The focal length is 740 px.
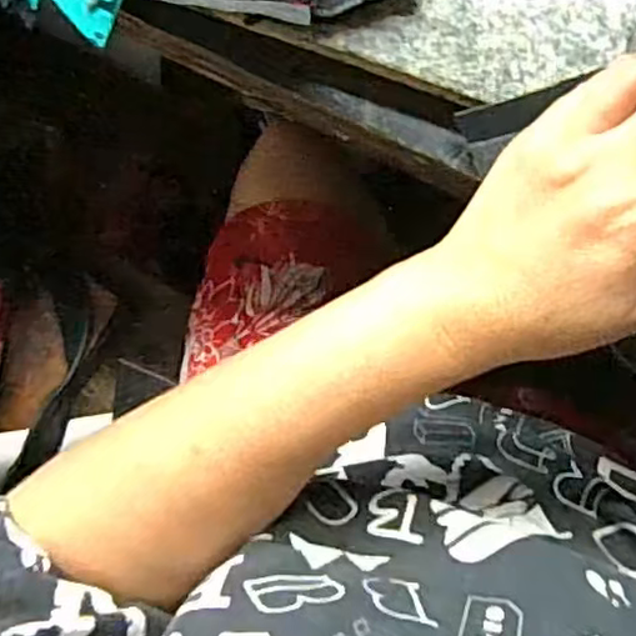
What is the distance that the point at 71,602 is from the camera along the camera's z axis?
0.291 metres

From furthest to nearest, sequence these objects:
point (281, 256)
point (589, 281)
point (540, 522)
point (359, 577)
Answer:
1. point (281, 256)
2. point (540, 522)
3. point (359, 577)
4. point (589, 281)

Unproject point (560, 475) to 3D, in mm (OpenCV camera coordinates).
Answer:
(124, 77, 388)

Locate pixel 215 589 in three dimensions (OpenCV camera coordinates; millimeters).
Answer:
(-36, 95, 294)

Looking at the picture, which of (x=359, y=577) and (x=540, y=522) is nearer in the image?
(x=359, y=577)

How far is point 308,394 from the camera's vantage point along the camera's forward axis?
0.295 m

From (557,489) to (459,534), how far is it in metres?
0.082

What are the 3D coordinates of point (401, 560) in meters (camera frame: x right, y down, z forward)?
(0.035, 0.096, 0.325)

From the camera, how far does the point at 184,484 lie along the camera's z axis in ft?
1.007

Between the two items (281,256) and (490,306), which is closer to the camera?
(490,306)

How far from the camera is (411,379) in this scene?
0.291 meters

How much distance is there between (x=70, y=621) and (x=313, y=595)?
8.3 centimetres

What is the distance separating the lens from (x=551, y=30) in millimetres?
301

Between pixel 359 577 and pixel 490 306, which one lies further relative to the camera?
pixel 359 577

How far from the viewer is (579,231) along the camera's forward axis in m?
0.257

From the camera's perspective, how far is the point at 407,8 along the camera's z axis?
31.2 centimetres

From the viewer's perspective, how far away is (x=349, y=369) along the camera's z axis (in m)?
0.291

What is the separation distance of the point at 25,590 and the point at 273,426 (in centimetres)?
10.0

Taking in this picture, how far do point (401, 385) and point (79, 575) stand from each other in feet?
0.473

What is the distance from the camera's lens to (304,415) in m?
0.296

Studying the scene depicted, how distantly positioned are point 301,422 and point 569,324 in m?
0.107

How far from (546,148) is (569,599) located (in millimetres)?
172

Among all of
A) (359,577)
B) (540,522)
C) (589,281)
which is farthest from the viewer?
(540,522)
